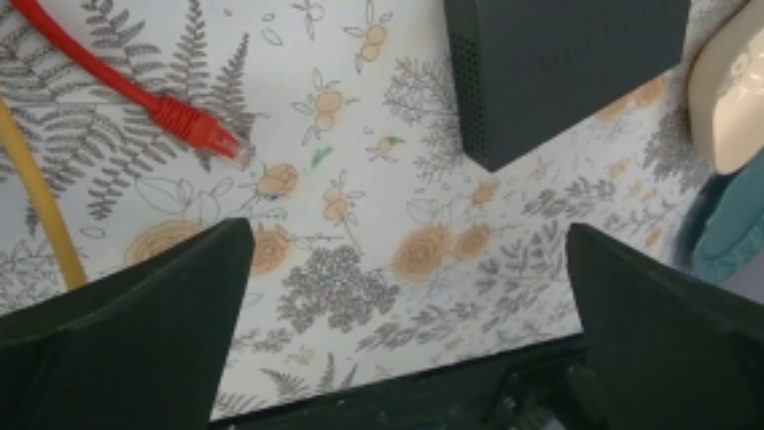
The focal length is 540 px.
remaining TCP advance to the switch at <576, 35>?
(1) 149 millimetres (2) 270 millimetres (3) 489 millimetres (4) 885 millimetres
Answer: (1) 149 millimetres
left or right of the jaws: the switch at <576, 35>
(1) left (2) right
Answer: (2) right
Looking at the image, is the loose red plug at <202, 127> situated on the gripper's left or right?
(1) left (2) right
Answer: (1) left
